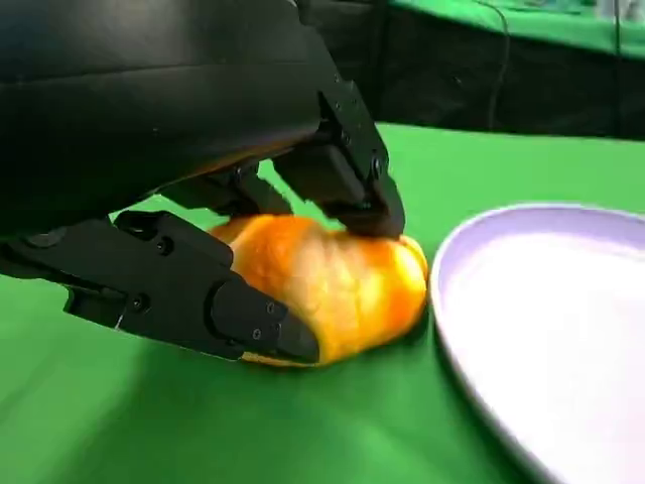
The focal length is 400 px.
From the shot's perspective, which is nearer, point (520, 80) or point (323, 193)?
point (323, 193)

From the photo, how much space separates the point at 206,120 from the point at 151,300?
46mm

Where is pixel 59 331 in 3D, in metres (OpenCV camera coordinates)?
(-0.116, 0.038, 0.170)

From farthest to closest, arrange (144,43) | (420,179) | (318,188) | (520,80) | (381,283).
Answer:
1. (520,80)
2. (420,179)
3. (381,283)
4. (318,188)
5. (144,43)

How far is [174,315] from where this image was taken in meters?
0.094

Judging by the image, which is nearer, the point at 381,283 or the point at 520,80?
the point at 381,283

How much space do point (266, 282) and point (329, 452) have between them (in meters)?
0.061

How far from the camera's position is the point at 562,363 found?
165 mm

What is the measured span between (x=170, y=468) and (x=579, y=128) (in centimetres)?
86.2

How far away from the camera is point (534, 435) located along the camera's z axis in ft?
0.453

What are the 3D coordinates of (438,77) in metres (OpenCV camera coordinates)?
(0.205, -0.309, 0.731)

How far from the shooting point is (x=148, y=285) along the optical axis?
89 mm

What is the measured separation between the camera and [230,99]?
0.069 m

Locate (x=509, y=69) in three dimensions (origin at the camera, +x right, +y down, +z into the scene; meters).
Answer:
(0.326, -0.315, 0.707)

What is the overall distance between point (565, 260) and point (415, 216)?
0.093m

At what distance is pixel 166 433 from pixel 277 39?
0.420 feet

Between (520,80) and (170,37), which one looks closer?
(170,37)

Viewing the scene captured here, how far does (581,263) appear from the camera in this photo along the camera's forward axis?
0.221m

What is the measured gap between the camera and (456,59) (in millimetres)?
712

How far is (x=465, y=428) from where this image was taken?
0.141m

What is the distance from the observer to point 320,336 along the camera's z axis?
0.138 m

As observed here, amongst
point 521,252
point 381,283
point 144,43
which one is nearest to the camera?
point 144,43

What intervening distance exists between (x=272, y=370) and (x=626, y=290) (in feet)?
0.611
